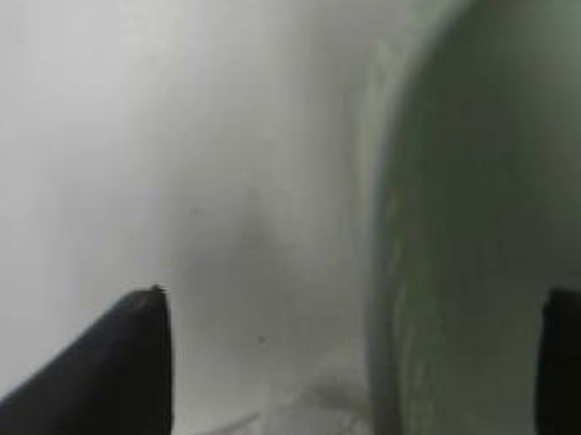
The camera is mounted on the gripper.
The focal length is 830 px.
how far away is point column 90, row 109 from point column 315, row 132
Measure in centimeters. 5.0
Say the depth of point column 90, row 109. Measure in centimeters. 18.4
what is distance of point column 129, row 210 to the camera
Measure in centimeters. 19.1
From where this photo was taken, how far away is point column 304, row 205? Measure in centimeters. 19.1
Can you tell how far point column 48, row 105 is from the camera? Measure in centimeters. 18.4
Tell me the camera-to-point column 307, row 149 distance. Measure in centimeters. 18.8
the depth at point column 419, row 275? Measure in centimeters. 19.3
